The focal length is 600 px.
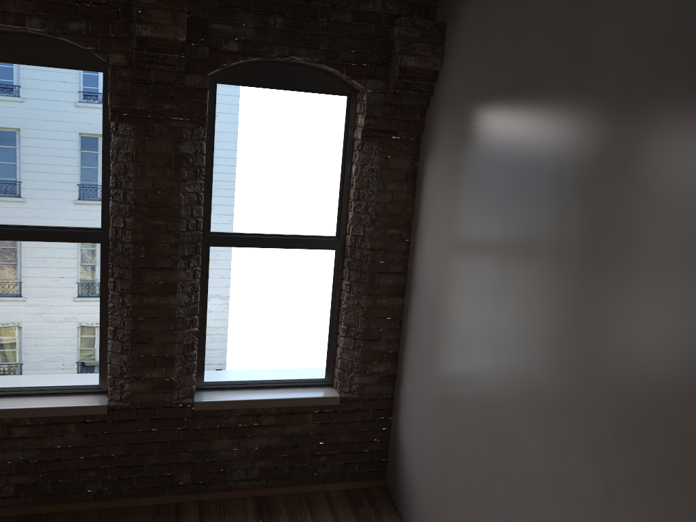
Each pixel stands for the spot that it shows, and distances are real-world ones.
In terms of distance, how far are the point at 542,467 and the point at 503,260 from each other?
901mm

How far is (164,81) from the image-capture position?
131 inches

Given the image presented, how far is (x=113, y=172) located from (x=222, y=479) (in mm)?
2097

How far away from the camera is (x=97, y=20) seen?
323 centimetres

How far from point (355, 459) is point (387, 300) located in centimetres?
115

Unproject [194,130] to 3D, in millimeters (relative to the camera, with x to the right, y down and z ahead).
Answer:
(-899, -600, 3533)

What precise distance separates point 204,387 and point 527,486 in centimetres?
222

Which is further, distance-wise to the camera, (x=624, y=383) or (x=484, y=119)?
(x=484, y=119)

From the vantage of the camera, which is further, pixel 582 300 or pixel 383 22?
pixel 383 22

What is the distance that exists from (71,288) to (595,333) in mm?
2969

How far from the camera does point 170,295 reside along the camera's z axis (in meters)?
3.65

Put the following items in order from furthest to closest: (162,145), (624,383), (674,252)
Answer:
(162,145) → (624,383) → (674,252)

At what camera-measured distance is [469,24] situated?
127 inches

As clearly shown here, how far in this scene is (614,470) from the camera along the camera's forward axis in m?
2.05

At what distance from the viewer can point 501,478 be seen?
2.75m

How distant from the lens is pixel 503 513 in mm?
2728

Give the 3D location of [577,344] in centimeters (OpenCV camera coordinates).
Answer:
(86, 42, 226)

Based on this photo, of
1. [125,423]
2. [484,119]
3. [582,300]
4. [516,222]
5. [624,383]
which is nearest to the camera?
[624,383]

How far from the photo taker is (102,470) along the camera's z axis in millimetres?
3745

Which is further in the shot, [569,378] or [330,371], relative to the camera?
[330,371]

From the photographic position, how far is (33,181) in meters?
3.51

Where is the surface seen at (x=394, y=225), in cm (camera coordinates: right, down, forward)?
(30, -5, 392)

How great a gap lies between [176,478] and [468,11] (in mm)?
3347
